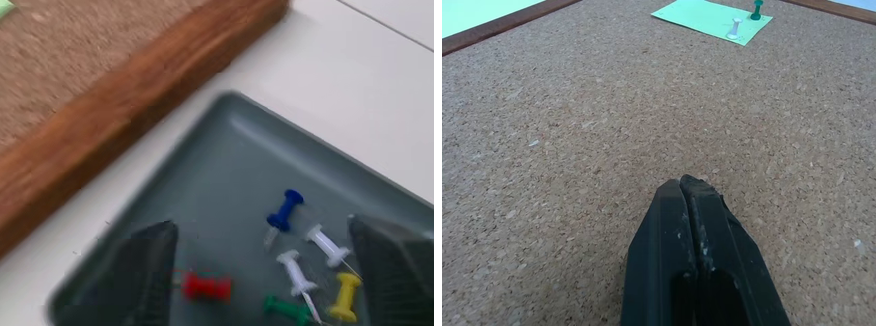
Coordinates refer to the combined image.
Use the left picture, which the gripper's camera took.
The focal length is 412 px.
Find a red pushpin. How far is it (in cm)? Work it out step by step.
Location: (204, 287)
Edges: (182, 284), (230, 291)
Apparent size = sqrt((230 - 182)^2 + (291 - 284)^2) = 49 px
Physical size ≈ 1.5 cm
Depth = focal length * physical size / apparent size = 412 * 1.5 / 49 = 12.6 cm
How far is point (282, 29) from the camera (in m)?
0.172
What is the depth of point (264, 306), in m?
0.124
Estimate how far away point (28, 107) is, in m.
0.128
